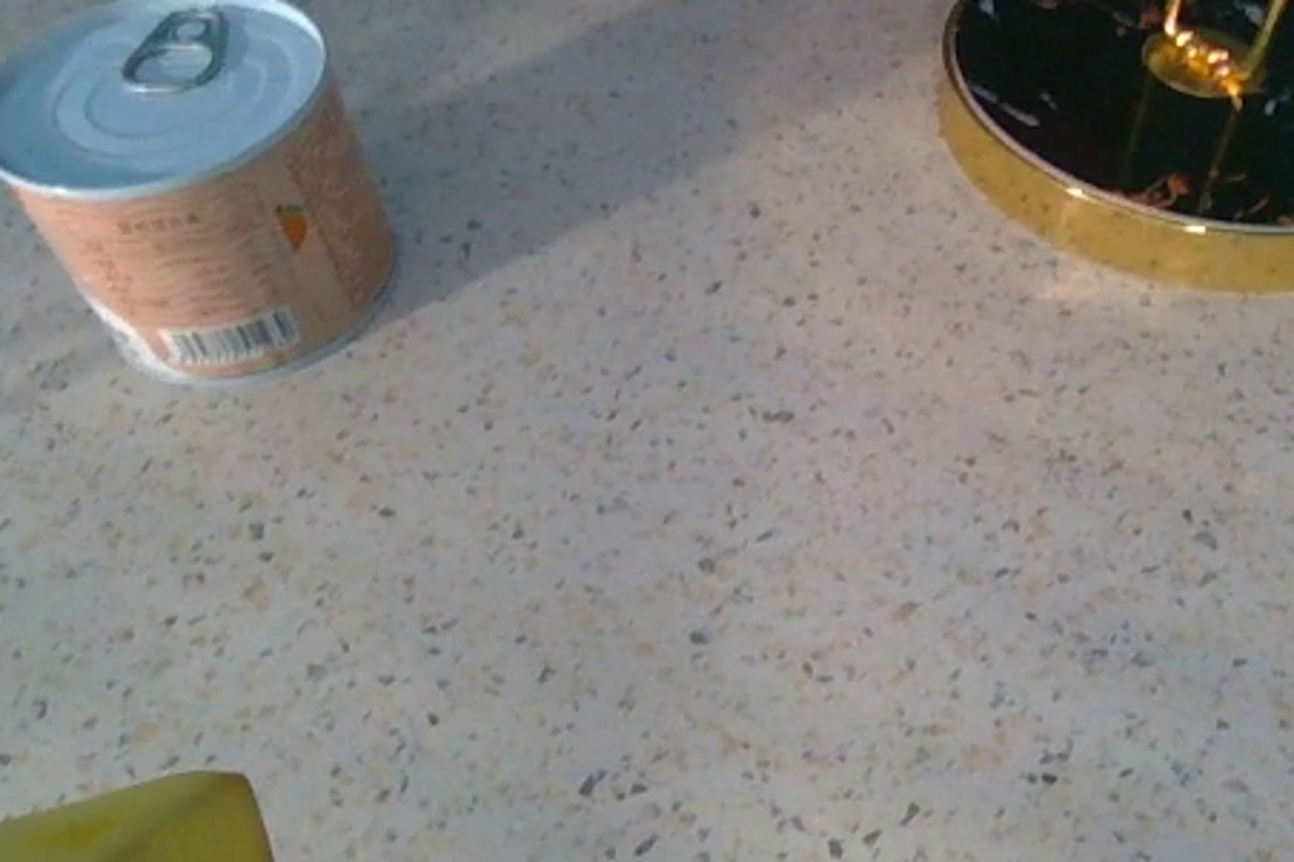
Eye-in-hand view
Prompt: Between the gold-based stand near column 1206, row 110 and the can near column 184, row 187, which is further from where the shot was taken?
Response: gold-based stand

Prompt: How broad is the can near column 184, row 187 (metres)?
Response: 0.070

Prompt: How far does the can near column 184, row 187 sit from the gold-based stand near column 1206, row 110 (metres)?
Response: 0.262

